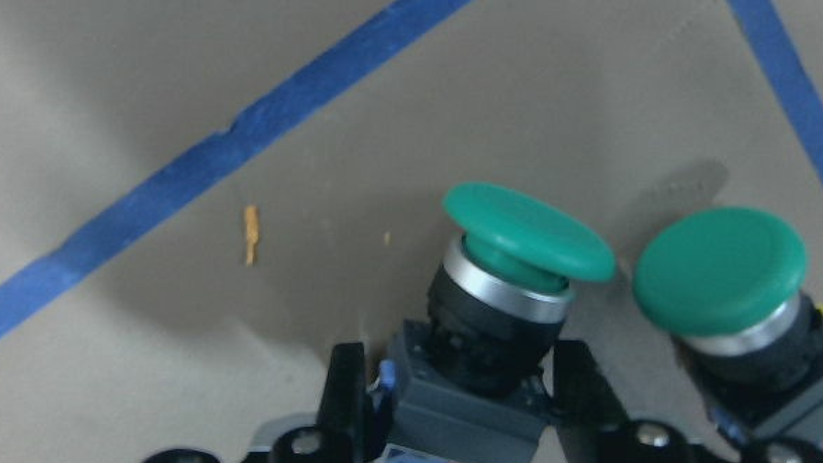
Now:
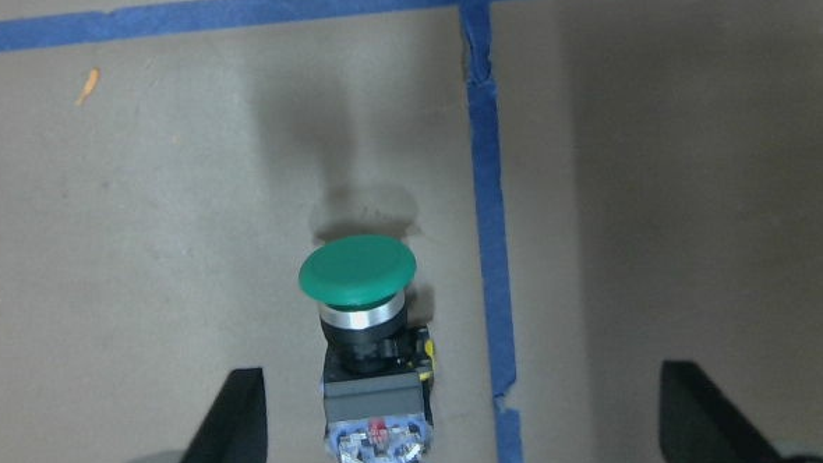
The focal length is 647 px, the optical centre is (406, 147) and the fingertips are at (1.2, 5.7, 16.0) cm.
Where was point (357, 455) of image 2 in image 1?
out of view
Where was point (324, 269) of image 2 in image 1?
[688, 293]
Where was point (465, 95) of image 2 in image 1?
out of view
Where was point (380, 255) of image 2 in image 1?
[744, 243]
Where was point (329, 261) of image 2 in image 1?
[683, 279]
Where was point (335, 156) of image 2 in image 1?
[597, 147]
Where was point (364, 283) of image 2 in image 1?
[757, 287]
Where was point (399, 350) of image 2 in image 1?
out of view
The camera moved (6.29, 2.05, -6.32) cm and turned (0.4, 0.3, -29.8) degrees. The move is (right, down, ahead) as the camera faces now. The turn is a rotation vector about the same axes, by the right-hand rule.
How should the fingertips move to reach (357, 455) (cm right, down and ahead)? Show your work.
In image 1: out of view, so can't triangulate
Depth ≈ 22.1 cm
Right of the camera = (x − centre x) × depth ÷ focal length = (357 − 406) × 22.1 ÷ 647 = -1.7 cm
Down from the camera = (y − centre y) × depth ÷ focal length = (455 − 147) × 22.1 ÷ 647 = 10.5 cm
Offset = (right, down, depth) − fingertips = (-1.7, 10.5, 22.1) − (1.2, 5.7, 16.0) = (-2.9, 4.8, 6.1) cm
Would the fingertips close on that exact spot? no
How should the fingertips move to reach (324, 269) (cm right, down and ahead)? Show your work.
In image 1: (688, 293)
Lens distortion: small
Corrected for the turn = (688, 293) rotated by (-0.4, -0.3, 29.8) degrees = (574, 417)
Shift in x = 574 − 324 = 250 px
Pixels from centre = 574 − 406 = 168 px
Depth = (focal length × move right − pixels from centre × move ahead) ÷ shift = (647 × 6.29 − 168 × (-6.32)) ÷ 250 = (4069.63 − (-1061.76)) ÷ 250 = 5131.39 ÷ 250 = 20.5 cm
Right of the camera = (x − centre x) × depth ÷ focal length = (324 − 406) × 20.5 ÷ 647 = -2.6 cm
Down from the camera = (y − centre y) × depth ÷ focal length = (269 − 147) × 20.5 ÷ 647 = 3.9 cm
Offset = (right, down, depth) − fingertips = (-2.6, 3.9, 20.5) − (1.2, 5.7, 16.0) = (-3.8, -1.8, 4.5) cm
Would the fingertips close on that exact spot? no
